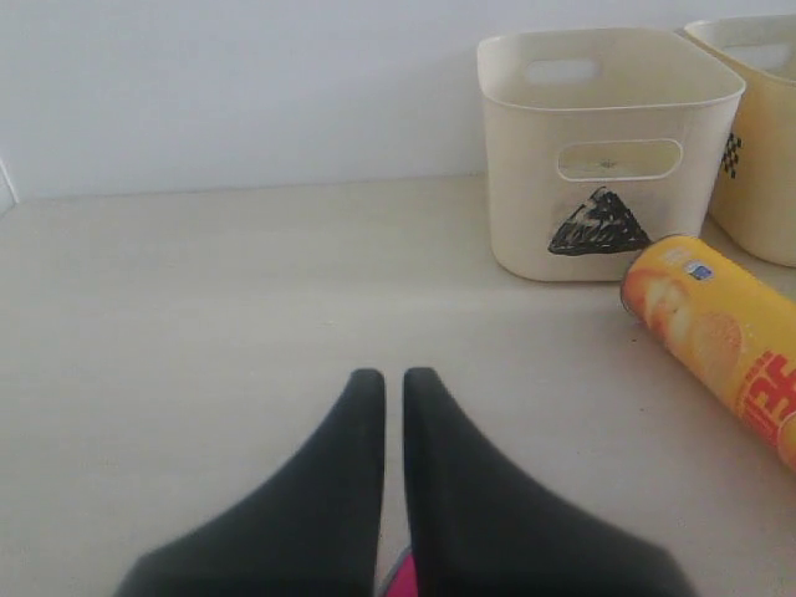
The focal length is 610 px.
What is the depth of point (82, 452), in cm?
37.5
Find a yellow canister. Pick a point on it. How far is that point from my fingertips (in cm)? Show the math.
Where the fingertips would meet: at (404, 434), depth ≈ 12.0 cm
Yellow canister: at (721, 337), depth ≈ 33.9 cm
Ahead = object depth - fingertip depth = 33.9 - 12.0 = 21.9 cm
Right of the fingertips ≈ 17.7 cm
Down from the fingertips ≈ 0.5 cm
Straight-line distance = sqrt(ahead^2 + right^2 + down^2) = sqrt(21.9^2 + 17.7^2 + 0.5^2) = 28.2 cm
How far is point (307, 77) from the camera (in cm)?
62.6
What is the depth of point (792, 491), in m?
0.314
